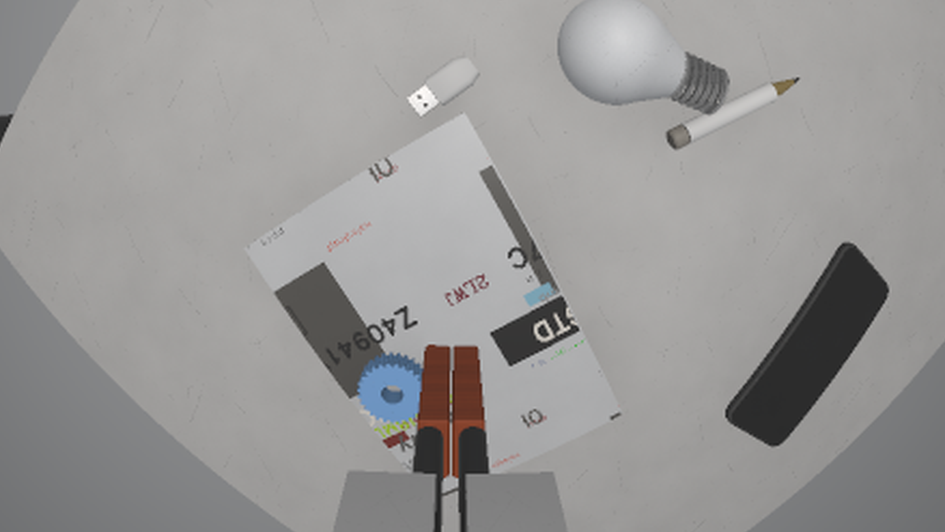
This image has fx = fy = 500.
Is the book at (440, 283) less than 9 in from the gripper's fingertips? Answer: Yes.
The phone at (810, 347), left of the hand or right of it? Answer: Right, judging by the image.
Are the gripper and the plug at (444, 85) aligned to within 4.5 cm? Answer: No.
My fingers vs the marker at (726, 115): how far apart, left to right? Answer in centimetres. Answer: 14.7 cm right, more or less.
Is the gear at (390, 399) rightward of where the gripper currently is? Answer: No.
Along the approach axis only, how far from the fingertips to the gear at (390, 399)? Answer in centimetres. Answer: About 10.3 cm along the axis.
